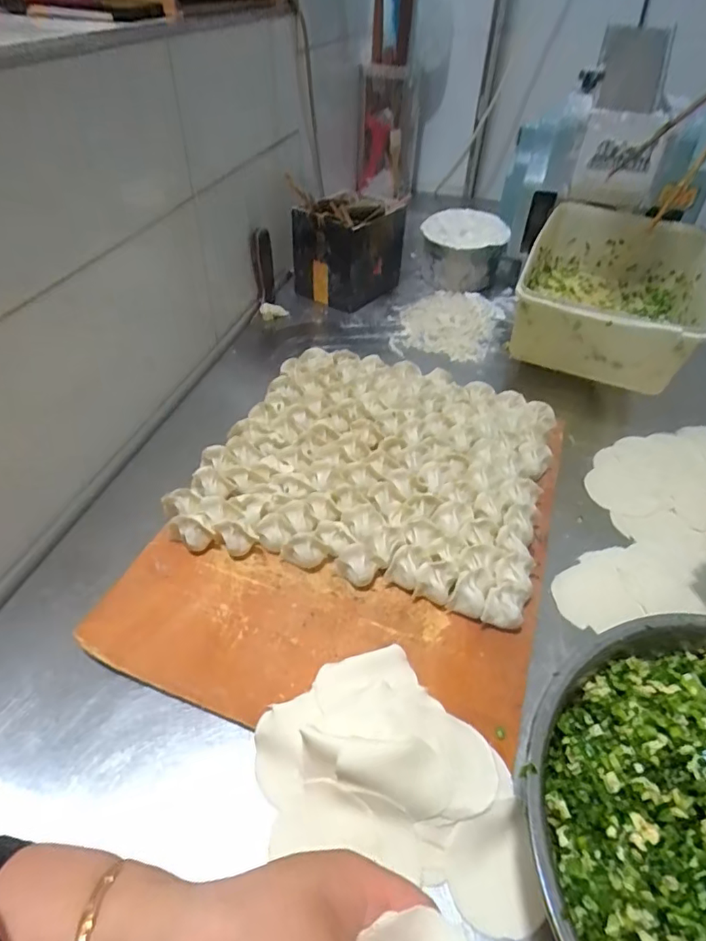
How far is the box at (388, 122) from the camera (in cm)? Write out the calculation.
Opposite edges: (388, 65), (382, 199)
Actual size ≈ 28.3 cm
Apparent size = √((388 - 382)² + (199 - 65)²) = 134 px
Focal length ≈ 530 px
Distance from the camera = focal length · actual size / apparent size = 530 · 28.3 / 134 = 111.9 cm
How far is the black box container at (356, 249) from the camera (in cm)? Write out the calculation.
Opposite edges: (293, 256), (402, 256)
Actual size ≈ 17.7 cm
Apparent size = 402 - 293 = 109 px
Distance from the camera = focal length · actual size / apparent size = 530 · 17.7 / 109 = 86.1 cm
